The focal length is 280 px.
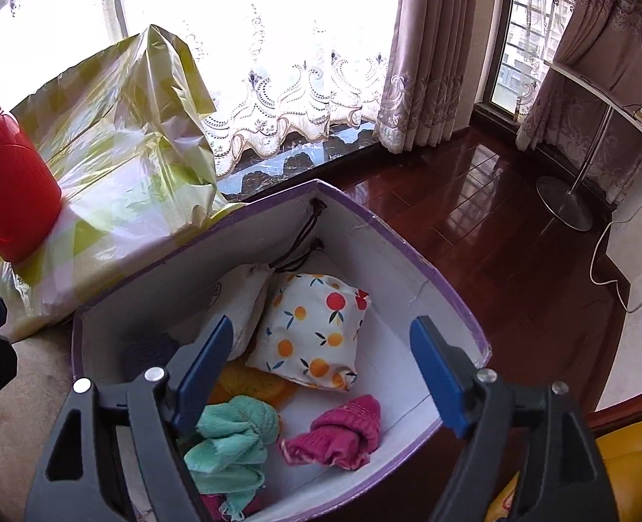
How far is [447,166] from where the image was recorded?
4.119 ft

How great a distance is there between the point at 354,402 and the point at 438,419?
0.365 feet

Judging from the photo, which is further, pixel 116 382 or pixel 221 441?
pixel 116 382

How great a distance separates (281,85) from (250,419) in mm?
985

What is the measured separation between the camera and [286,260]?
0.338 m

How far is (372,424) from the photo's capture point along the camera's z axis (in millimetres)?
227

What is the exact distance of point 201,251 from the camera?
26.0cm

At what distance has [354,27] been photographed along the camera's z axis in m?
0.758

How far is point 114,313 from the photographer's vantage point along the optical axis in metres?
0.233

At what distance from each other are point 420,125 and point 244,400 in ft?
4.072

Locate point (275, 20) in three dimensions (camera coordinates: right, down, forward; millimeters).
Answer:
(-144, -742, 618)

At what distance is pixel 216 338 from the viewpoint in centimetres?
9.6

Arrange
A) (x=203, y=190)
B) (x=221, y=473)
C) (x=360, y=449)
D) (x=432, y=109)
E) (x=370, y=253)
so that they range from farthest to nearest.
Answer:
1. (x=432, y=109)
2. (x=370, y=253)
3. (x=203, y=190)
4. (x=360, y=449)
5. (x=221, y=473)

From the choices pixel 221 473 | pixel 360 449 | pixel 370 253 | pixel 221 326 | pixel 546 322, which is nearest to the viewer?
pixel 221 326

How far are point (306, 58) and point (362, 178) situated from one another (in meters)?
0.580

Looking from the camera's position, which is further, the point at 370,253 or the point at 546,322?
the point at 546,322

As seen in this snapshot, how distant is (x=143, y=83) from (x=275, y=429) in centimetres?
46.5

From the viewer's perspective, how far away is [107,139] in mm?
340

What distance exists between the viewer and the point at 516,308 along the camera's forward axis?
80.8 cm

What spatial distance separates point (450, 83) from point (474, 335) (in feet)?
3.943

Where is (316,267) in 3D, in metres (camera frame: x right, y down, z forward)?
(-0.006, 0.008, 0.351)

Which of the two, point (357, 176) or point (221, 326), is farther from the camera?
point (357, 176)

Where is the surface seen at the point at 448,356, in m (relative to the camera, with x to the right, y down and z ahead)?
(0.043, 0.033, 0.083)
